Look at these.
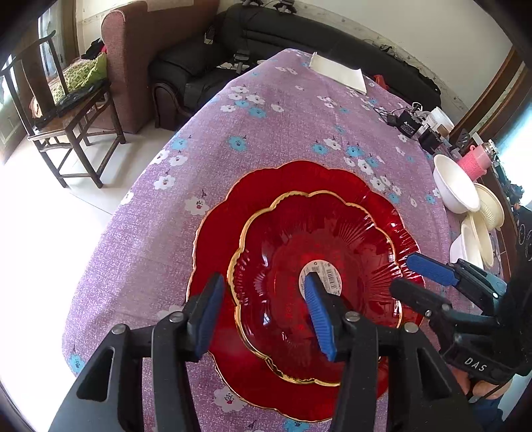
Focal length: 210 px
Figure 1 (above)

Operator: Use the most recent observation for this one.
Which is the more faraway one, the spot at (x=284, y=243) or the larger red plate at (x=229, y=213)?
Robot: Looks like the spot at (x=284, y=243).
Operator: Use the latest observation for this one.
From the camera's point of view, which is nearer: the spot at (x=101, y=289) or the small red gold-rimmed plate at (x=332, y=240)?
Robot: The spot at (x=101, y=289), I think.
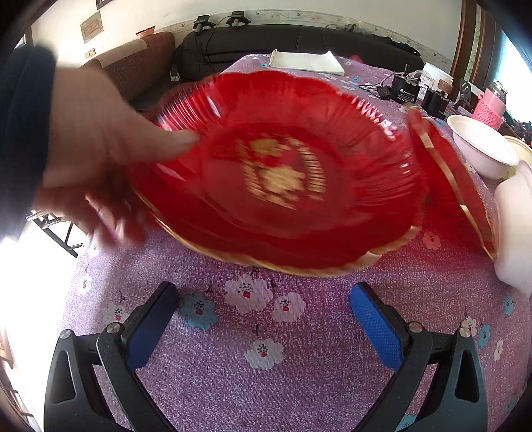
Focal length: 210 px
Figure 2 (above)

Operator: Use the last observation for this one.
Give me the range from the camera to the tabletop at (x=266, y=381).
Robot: The camera is 8.3 centimetres from the tabletop at (x=266, y=381).
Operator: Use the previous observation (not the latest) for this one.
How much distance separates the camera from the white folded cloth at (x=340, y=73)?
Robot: 45.1 centimetres, roughly.
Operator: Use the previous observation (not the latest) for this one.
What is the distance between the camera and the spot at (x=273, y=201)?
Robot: That's 16.2 centimetres.
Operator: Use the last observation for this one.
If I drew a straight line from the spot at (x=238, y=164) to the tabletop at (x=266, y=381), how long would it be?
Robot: Somewhere around 15.0 centimetres.
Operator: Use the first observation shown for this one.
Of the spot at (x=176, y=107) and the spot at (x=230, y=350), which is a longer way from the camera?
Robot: The spot at (x=176, y=107), by depth.
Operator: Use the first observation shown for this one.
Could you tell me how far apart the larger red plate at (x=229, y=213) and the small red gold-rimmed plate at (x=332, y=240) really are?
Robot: Somewhere around 10.6 centimetres.
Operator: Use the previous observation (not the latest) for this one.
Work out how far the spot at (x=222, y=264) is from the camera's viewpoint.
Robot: Looks like 12.9 centimetres.
